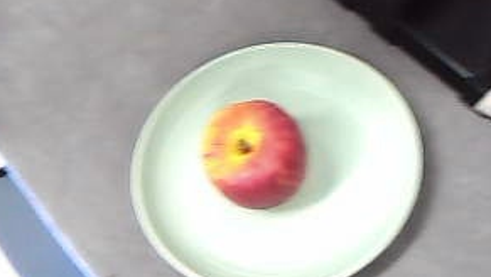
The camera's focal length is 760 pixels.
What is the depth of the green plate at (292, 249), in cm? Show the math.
True span ≈ 20.1 cm
Edge pixels: (132, 169), (420, 169)
Span in the image = 420 - 132 = 288 px
Depth = focal length × true span / span in the image = 760 × 20.1 / 288 = 53.0 cm
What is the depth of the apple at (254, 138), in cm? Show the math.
True span ≈ 7.2 cm
Edge pixels: (254, 100), (254, 208)
Span in the image = 208 - 100 = 108 px
Depth = focal length × true span / span in the image = 760 × 7.2 / 108 = 50.7 cm
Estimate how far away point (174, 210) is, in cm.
54.3
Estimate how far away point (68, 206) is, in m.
0.571
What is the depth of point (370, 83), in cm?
54.5
